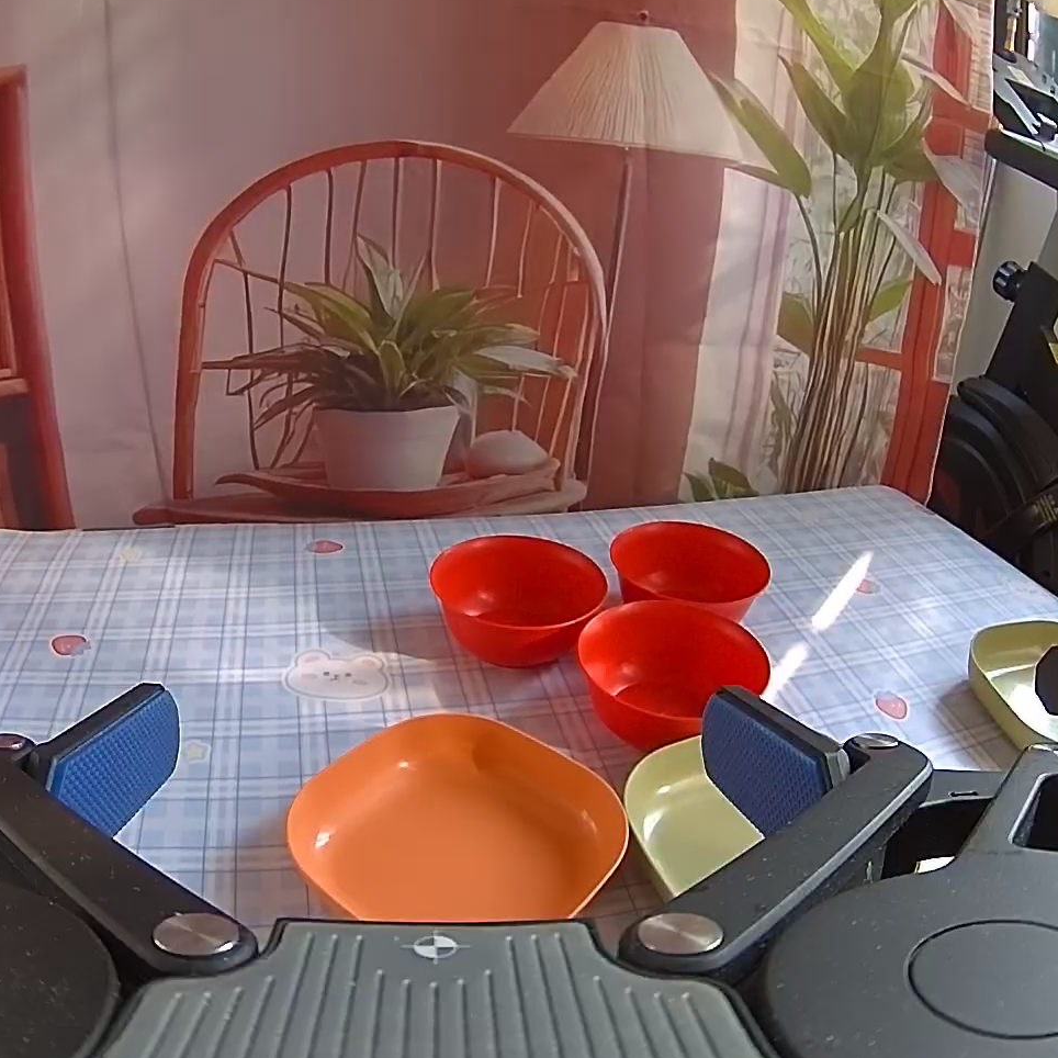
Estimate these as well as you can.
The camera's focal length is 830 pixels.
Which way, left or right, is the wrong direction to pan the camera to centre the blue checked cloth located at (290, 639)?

Right

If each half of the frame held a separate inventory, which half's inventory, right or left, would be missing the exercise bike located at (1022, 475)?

Left

